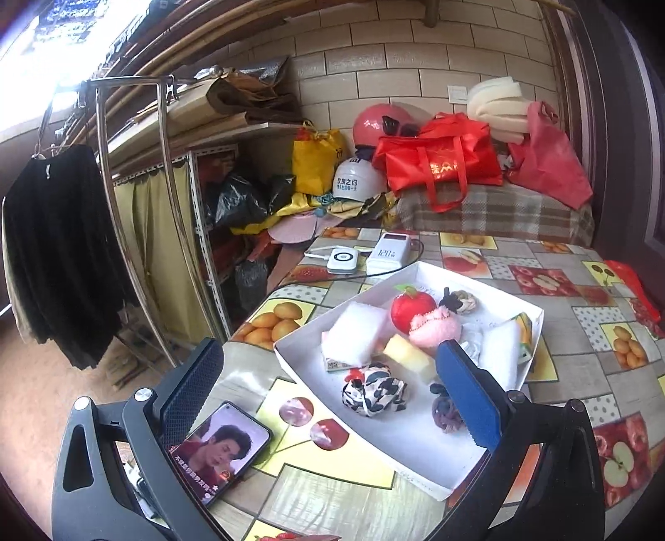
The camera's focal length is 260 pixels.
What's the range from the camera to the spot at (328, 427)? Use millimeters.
224 millimeters
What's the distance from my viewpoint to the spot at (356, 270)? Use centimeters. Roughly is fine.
50 centimeters
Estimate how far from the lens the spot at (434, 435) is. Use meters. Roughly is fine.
0.20 meters
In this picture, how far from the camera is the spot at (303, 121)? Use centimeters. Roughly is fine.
94 centimeters
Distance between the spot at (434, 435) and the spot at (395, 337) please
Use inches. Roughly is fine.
5 inches
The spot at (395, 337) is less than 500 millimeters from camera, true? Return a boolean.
True
